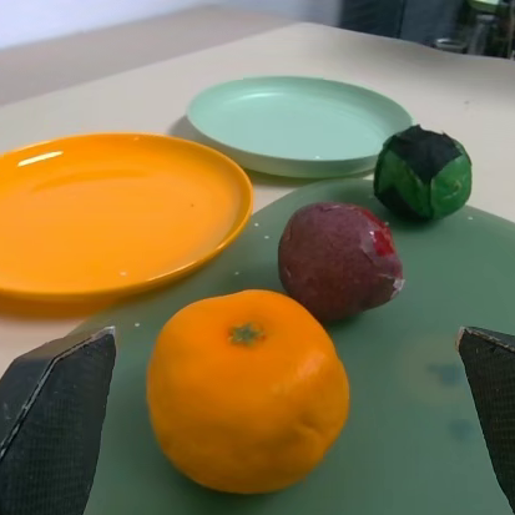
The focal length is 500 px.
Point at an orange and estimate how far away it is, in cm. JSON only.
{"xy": [246, 390], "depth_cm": 14.6}
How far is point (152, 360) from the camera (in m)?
0.17
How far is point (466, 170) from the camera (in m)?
0.29
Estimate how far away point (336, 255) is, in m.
0.22
